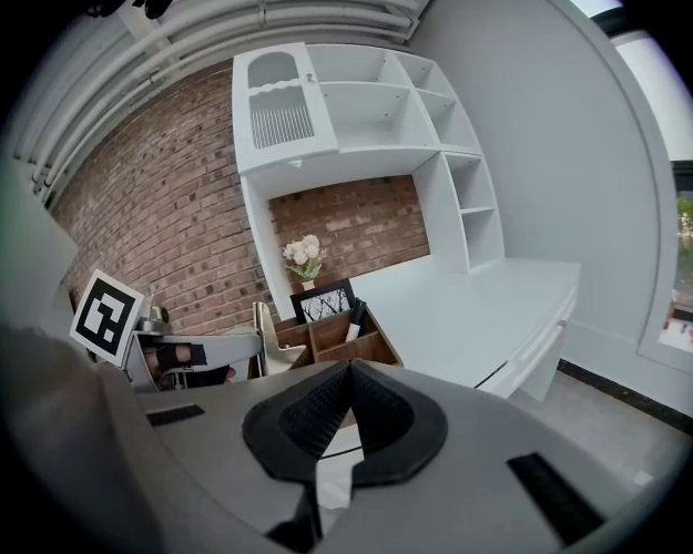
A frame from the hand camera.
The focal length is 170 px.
Pixel (450, 247) sits 64.1 centimetres from the camera.
Along the optical axis, pixel (377, 158) lies beyond pixel (496, 288) by 12.8 centimetres.
The camera depth at pixel (240, 144) is 37.0 centimetres.
From the viewpoint of this photo, pixel (372, 388) is 8.1 centimetres away.
Checking pixel (232, 351) against pixel (384, 149), the farther from the camera turns out to be pixel (384, 149).
Straight-line distance, pixel (240, 144) to pixel (496, 288): 88.3 centimetres.
